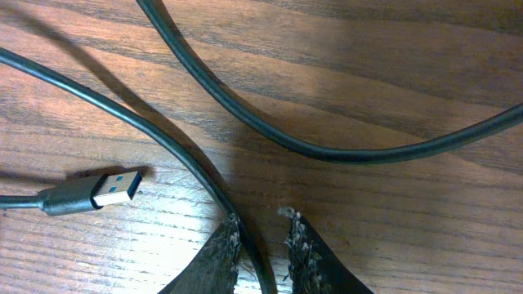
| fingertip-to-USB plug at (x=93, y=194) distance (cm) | 6.1 |
